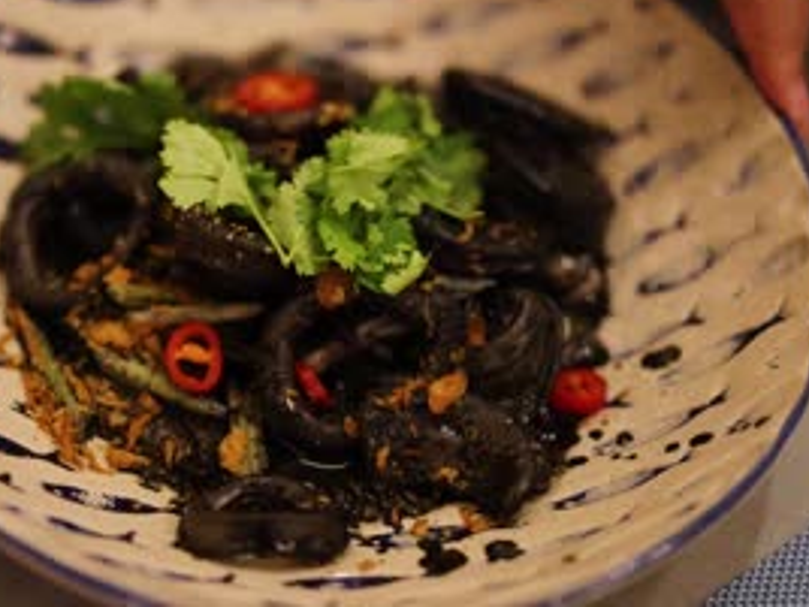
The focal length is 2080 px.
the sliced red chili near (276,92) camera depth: 57cm
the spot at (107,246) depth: 54cm
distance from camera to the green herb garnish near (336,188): 51cm
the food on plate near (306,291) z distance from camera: 51cm
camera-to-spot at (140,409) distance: 51cm
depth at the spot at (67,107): 56cm
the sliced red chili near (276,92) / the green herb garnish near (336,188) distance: 7cm
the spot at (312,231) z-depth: 51cm
